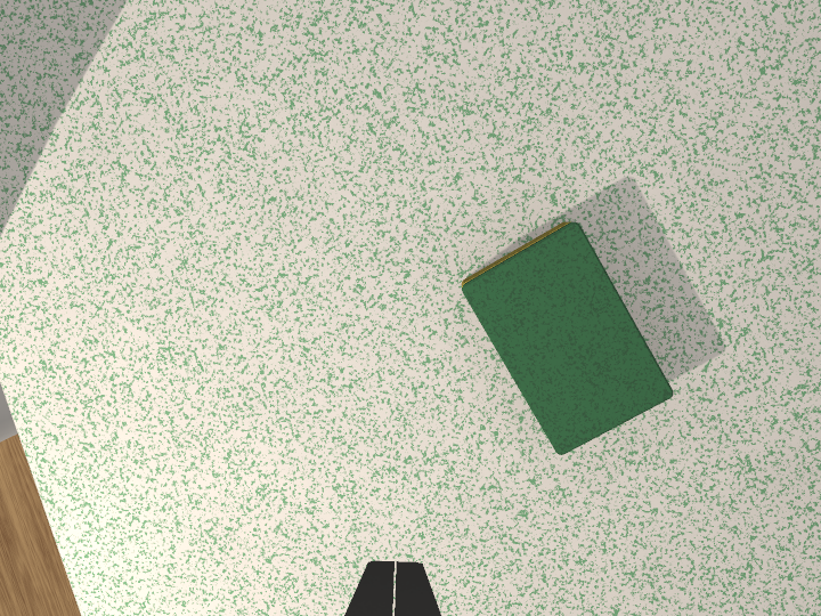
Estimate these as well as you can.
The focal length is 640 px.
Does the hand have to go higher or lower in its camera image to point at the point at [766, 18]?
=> up
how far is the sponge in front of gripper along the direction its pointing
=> 0.154 meters
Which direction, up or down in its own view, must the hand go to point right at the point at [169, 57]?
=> up
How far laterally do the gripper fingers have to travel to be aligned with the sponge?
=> right by 0.074 meters
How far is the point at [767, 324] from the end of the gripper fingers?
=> 0.248 meters
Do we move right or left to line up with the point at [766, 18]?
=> right
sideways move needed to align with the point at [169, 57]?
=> left by 0.115 meters
